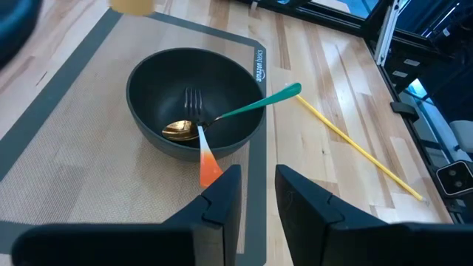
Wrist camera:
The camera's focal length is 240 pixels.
Query: To grab the black bowl near (145,72), do I steer left or right?
Result: left
Query: how far do I still have to push forward to be even with the green handle near (258,103)
Result: 6.9 in
Query: How much approach distance remains between the fingertips and the black bowl near (145,72)?
Result: 7.4 in
